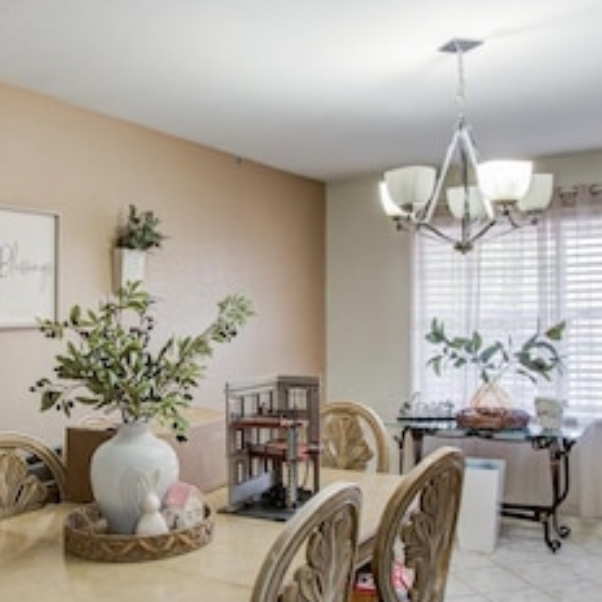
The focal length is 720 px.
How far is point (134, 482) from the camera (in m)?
1.97
